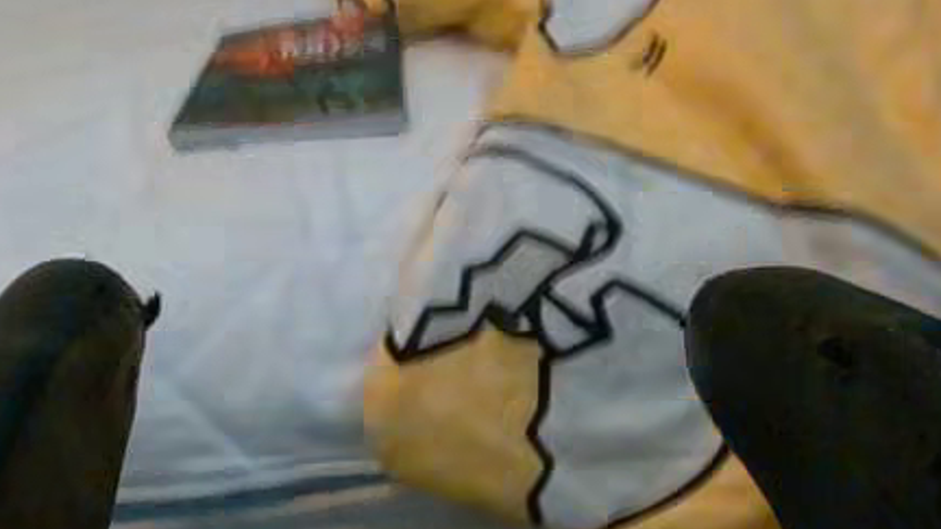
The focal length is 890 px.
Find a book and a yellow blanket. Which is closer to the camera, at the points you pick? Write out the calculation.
Book: at (295, 70), depth ≈ 59.7 cm
Yellow blanket: at (756, 162), depth ≈ 43.1 cm
Depths: 43.1 < 59.7
Closer to the camera: yellow blanket
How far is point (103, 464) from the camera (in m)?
0.085
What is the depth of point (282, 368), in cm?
40.9
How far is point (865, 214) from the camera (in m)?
0.399
